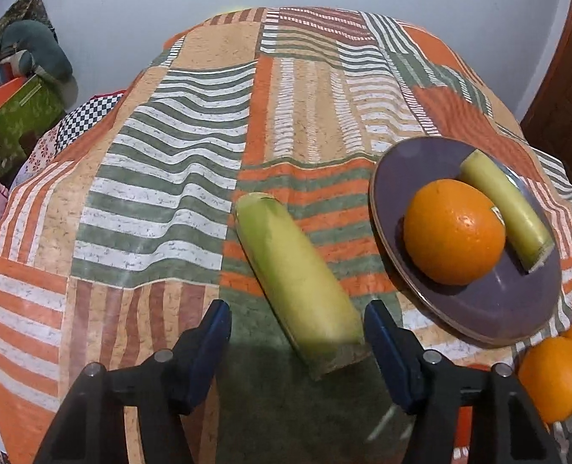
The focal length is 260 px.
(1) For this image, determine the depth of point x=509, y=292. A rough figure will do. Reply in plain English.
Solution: In camera coordinates, point x=509, y=292 has a depth of 14 cm.
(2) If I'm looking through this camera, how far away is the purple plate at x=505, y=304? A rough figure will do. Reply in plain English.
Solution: The distance between the lens and the purple plate at x=505, y=304 is 13 cm.
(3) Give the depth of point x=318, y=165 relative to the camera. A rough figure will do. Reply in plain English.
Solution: The distance from the camera to point x=318, y=165 is 21 cm.
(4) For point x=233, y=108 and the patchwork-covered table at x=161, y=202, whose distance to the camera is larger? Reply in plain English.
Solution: Out of point x=233, y=108 and the patchwork-covered table at x=161, y=202, the one further from the camera is point x=233, y=108.
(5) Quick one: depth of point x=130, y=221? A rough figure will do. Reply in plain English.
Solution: The range from the camera to point x=130, y=221 is 16 cm.
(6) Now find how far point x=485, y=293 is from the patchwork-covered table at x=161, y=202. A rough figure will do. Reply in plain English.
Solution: The distance of the patchwork-covered table at x=161, y=202 from point x=485, y=293 is about 24 cm.
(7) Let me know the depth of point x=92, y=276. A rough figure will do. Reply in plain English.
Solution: The distance from the camera to point x=92, y=276 comes out to 14 cm.
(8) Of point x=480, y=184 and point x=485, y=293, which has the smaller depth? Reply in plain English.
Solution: Of point x=480, y=184 and point x=485, y=293, the shallower in depth is point x=485, y=293.
